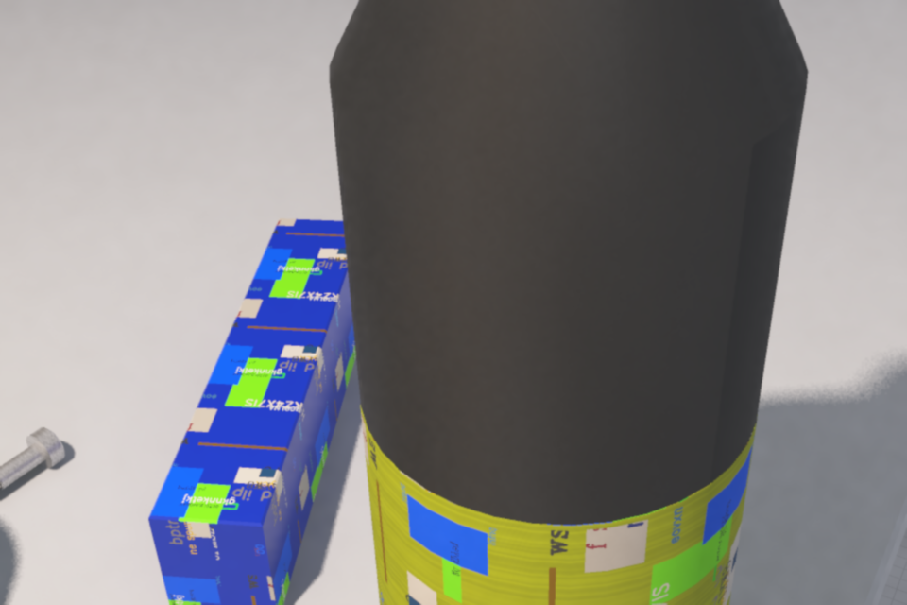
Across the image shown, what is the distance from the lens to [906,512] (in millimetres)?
454

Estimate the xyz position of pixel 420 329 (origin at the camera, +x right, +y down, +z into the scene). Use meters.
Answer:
(-0.006, 0.005, 0.225)

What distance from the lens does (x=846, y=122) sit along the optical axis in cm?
69.3

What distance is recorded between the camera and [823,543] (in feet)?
1.45

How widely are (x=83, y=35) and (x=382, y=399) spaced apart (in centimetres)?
64.9

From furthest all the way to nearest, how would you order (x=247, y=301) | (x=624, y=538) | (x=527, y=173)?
(x=247, y=301) > (x=624, y=538) > (x=527, y=173)

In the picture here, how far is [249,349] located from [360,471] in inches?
2.51

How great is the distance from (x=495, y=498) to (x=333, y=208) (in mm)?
411

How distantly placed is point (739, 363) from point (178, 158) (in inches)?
19.74

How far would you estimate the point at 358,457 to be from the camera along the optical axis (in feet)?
1.59

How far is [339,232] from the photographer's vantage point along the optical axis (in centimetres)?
53.0

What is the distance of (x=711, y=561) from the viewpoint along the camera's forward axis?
266 millimetres

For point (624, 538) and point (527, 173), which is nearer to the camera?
point (527, 173)

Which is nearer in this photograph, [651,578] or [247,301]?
[651,578]

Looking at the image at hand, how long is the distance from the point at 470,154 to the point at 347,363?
32.5cm

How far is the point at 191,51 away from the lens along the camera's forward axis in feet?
2.61

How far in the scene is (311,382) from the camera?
1.480 feet

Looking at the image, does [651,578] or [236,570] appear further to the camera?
[236,570]

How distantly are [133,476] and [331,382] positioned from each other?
8.4cm

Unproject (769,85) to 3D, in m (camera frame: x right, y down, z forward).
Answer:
(0.053, -0.036, 0.206)

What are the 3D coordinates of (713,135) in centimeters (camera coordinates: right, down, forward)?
(4.2, -2.7, 19.9)

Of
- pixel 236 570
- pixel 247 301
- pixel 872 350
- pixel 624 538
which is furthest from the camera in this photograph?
pixel 872 350

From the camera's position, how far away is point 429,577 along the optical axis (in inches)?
10.44
